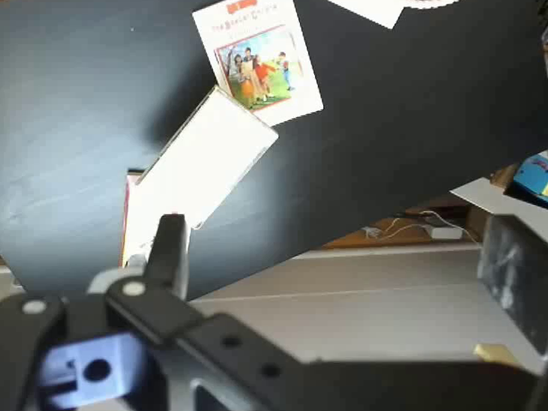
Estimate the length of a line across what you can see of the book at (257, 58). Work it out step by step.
Actual size ≈ 13.5 cm
Endpoints: (215, 73), (305, 42)
Apparent size = √((305 − 215)² + (73 − 42)²) = 95 px
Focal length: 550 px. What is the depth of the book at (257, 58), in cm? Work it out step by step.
Depth = focal length × actual size ÷ apparent size = 550 × 13.5 ÷ 95 = 78.2 cm
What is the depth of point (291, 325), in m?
1.313
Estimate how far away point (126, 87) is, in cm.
78.4
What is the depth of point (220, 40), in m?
0.766
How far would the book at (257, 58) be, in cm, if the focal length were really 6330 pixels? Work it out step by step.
Depth = focal length × actual size ÷ apparent size = 6330 × 13.5 ÷ 95 = 899.5 cm
